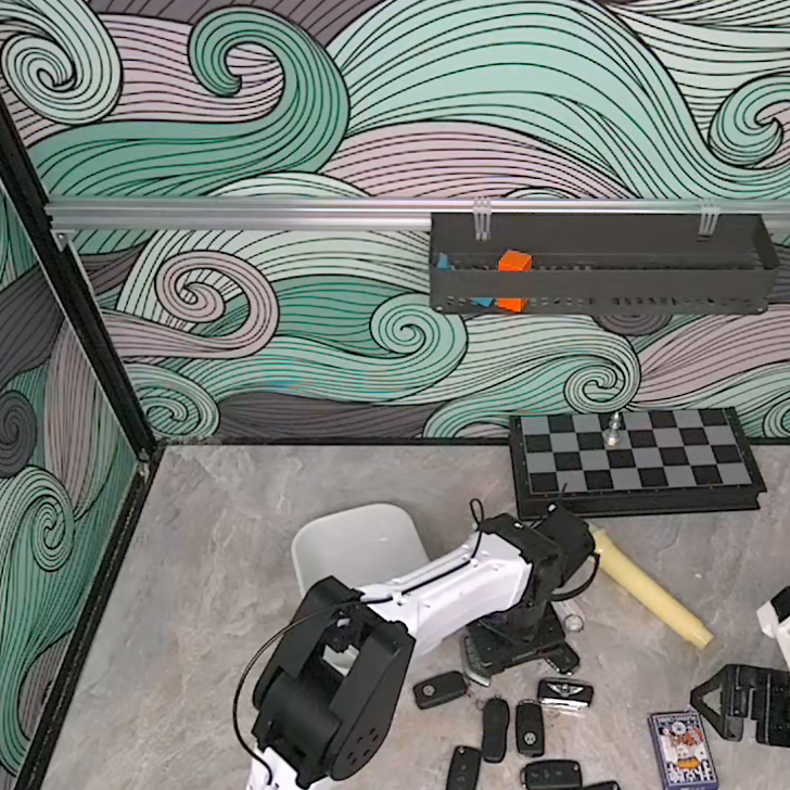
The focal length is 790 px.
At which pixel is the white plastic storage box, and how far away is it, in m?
(378, 542), 1.080 m
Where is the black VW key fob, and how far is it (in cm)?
(450, 686), 95.9 cm
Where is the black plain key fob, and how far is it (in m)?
(496, 711), 0.936 m
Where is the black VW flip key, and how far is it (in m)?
(532, 725), 0.925 m
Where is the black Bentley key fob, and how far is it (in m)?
(553, 691), 0.952 m
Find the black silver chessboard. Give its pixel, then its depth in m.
(587, 462), 1.165 m
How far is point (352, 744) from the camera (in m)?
0.566
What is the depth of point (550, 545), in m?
0.758
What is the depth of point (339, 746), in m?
0.563
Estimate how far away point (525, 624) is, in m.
0.823
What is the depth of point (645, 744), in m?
0.922
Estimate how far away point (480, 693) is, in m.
0.963
